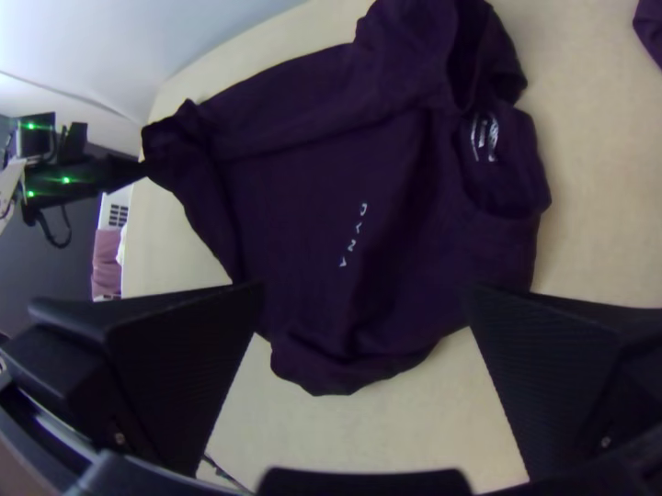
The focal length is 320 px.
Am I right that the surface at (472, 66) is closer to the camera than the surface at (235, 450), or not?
yes
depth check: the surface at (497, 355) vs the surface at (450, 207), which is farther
the surface at (450, 207)
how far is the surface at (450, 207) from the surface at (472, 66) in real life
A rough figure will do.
approximately 11 cm
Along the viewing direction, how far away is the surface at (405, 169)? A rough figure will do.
approximately 24 cm
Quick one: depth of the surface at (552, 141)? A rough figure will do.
approximately 19 cm
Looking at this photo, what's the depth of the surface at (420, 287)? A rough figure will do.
approximately 23 cm
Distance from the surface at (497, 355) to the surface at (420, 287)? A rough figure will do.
approximately 15 cm
